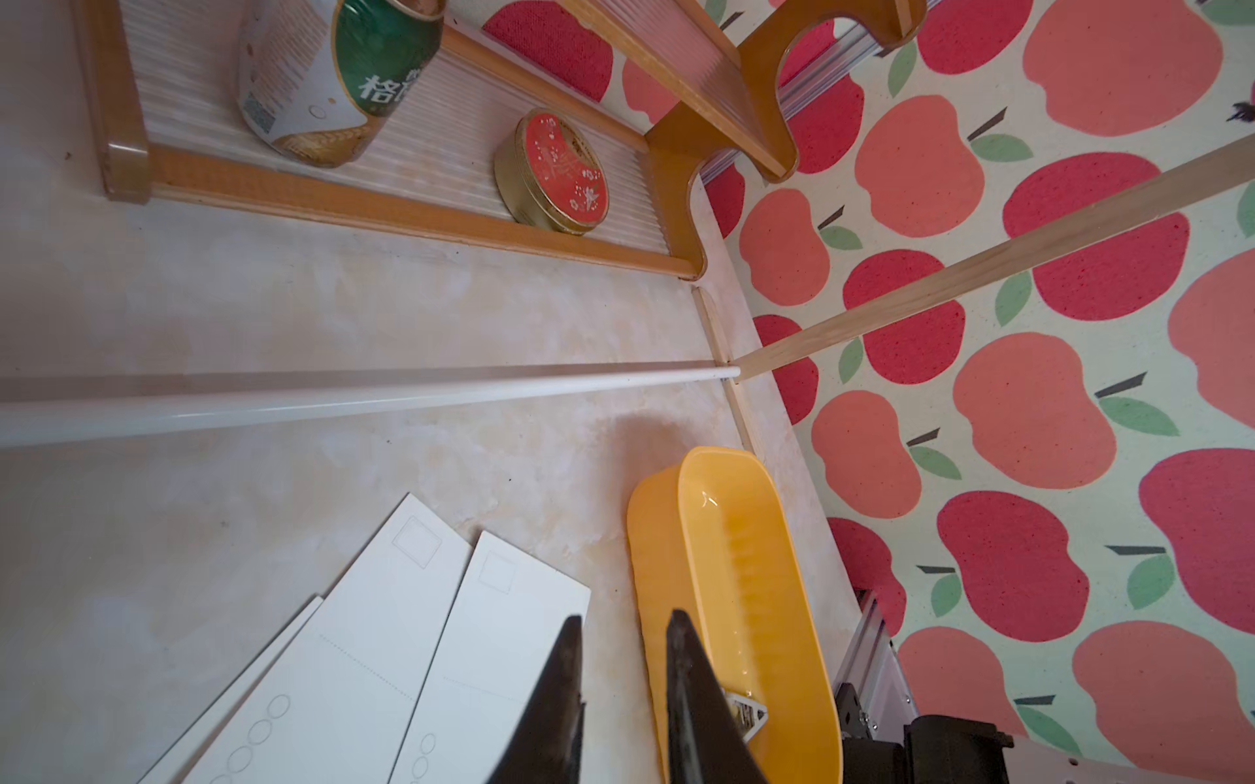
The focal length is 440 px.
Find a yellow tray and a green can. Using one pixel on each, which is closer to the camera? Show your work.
Yellow tray: pixel (708, 529), depth ≈ 41.9 cm
Green can: pixel (333, 58), depth ≈ 19.0 cm
Comparison: 19.0 < 41.9
Closer to the camera: green can
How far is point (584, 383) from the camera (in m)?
0.334
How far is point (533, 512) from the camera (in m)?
0.288
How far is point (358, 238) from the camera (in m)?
0.264
